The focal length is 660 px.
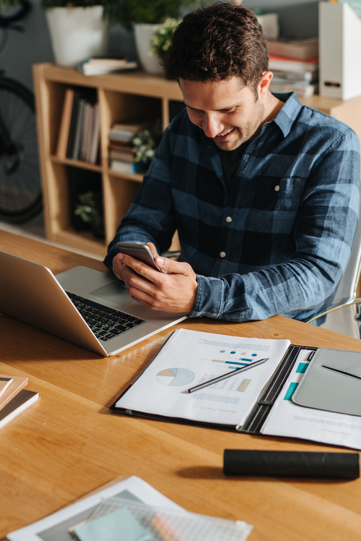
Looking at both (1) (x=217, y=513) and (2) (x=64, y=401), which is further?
(2) (x=64, y=401)

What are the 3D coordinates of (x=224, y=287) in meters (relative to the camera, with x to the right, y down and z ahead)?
(0.08, 0.03, 1.15)

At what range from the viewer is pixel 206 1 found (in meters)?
2.80

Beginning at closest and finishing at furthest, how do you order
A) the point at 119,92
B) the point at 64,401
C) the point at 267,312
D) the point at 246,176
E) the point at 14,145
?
the point at 64,401, the point at 267,312, the point at 246,176, the point at 119,92, the point at 14,145

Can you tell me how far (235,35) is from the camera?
1.25m

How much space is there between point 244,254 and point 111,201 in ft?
5.60

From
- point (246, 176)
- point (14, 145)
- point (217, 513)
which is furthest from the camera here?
point (14, 145)

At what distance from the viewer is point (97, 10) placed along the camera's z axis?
2.97m

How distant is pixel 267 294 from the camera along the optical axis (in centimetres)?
117

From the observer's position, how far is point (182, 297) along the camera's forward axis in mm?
1131

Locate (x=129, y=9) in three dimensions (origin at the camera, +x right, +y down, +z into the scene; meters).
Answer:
(-0.22, -1.15, 2.90)

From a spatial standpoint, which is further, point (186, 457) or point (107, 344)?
point (107, 344)

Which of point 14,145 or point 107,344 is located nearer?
point 107,344

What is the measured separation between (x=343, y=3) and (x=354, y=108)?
1.17 ft

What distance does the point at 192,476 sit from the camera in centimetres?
77

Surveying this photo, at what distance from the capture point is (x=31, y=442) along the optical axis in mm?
848

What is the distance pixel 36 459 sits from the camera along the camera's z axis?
2.67ft

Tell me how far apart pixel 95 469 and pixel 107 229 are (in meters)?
2.40

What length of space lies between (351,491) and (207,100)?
785mm

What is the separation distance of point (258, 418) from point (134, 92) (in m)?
2.18

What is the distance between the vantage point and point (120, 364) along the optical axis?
103 cm

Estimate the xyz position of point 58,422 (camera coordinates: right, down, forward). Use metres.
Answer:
(-0.16, 0.20, 0.89)

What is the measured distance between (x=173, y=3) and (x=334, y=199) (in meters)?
1.83
